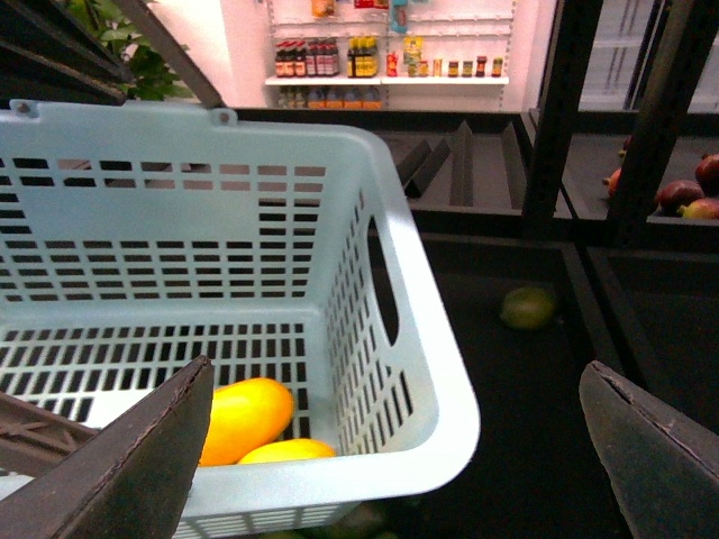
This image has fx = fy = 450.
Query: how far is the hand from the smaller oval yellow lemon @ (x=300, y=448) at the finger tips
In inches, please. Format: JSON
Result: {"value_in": 9.0}
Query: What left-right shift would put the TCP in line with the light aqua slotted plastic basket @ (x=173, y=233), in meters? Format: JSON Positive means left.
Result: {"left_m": 0.169}
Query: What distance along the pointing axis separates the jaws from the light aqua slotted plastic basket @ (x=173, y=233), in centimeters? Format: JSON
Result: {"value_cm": 27.4}
